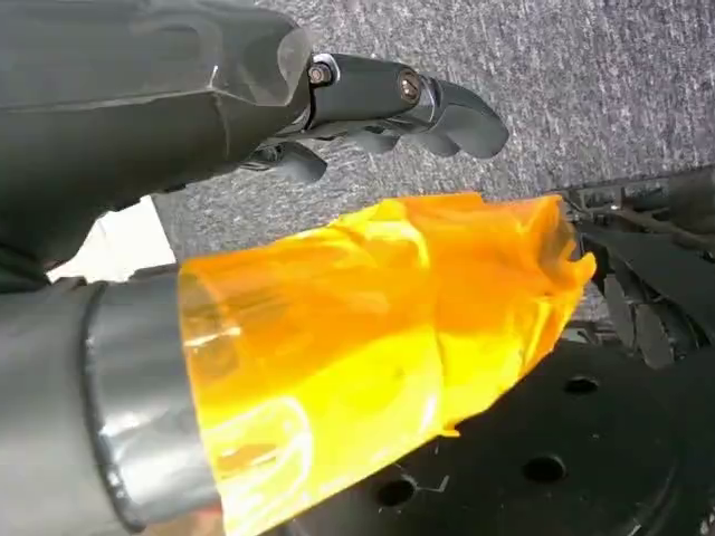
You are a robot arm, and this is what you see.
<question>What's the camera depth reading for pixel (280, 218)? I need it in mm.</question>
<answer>Maybe 894 millimeters.</answer>
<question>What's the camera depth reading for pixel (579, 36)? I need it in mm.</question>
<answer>Maybe 524 millimeters.</answer>
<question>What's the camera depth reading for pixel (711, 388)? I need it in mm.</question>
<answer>Maybe 179 millimeters.</answer>
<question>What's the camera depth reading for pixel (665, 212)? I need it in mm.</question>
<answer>Maybe 500 millimeters.</answer>
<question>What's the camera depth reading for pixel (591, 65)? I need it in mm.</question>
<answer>Maybe 526 millimeters.</answer>
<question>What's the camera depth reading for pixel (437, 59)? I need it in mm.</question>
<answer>Maybe 625 millimeters.</answer>
